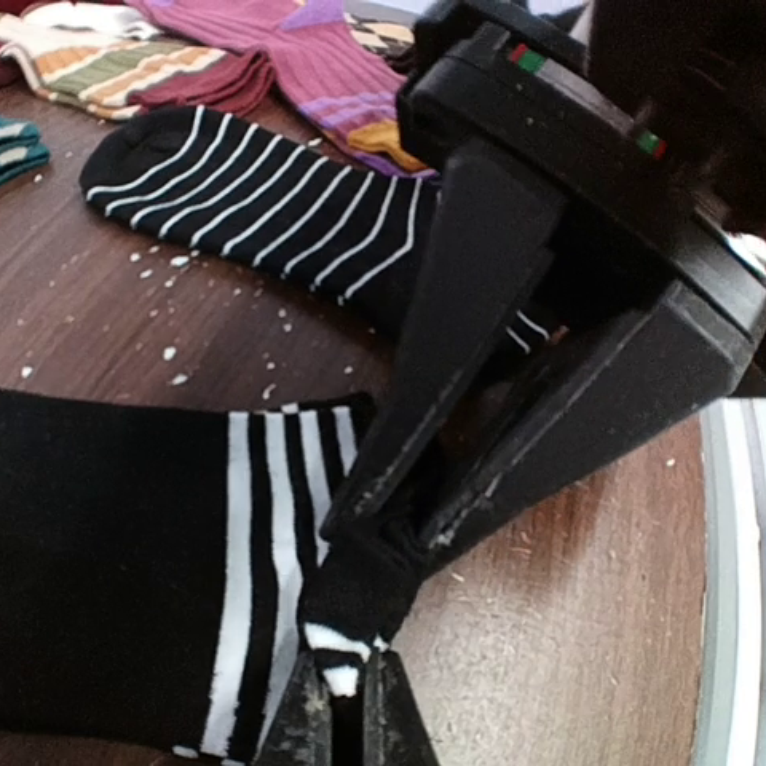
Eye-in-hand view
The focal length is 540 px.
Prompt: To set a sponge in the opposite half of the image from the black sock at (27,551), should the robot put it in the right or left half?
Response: right

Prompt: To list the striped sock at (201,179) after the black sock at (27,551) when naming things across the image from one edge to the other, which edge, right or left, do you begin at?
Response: left

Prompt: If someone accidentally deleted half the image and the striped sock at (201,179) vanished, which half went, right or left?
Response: left

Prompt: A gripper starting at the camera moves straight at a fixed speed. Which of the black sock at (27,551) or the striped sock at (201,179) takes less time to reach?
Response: the black sock

